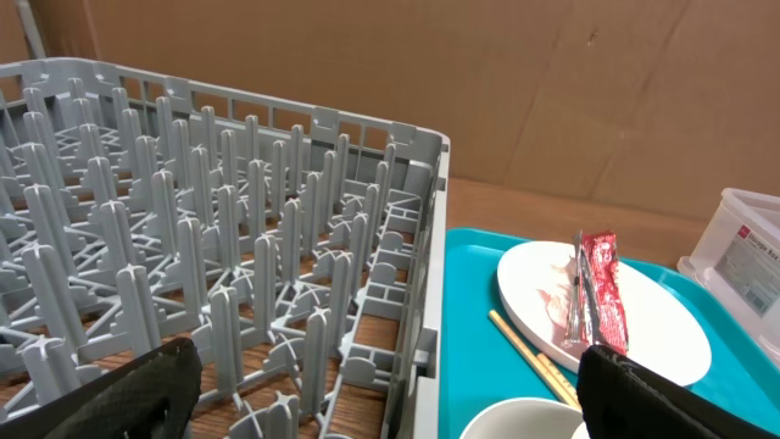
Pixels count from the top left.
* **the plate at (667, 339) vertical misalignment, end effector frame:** Down by 180 mm
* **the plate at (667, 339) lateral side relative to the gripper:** Right
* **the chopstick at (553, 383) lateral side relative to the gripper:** Right
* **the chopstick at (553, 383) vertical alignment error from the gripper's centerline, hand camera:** Down by 166 mm
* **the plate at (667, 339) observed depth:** 354 mm
